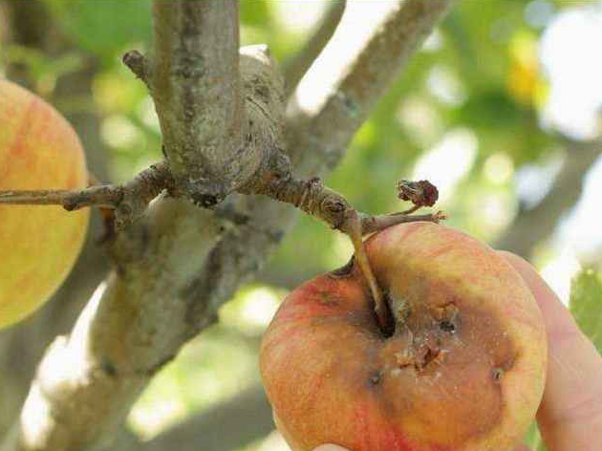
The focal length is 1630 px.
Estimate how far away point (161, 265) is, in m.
0.42
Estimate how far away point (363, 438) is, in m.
0.36
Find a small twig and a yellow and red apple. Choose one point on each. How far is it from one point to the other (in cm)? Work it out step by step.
Small twig: pixel (75, 199), depth: about 33.9 cm
Yellow and red apple: pixel (413, 363), depth: about 36.4 cm
Gap across the image: about 7.8 cm
Depth gap = 36.4 - 33.9 = 2.5 cm
Distance = sqrt(gap across the image^2 + depth gap^2) = sqrt(7.8^2 + 2.5^2) = 8.2 cm
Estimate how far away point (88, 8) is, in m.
0.49
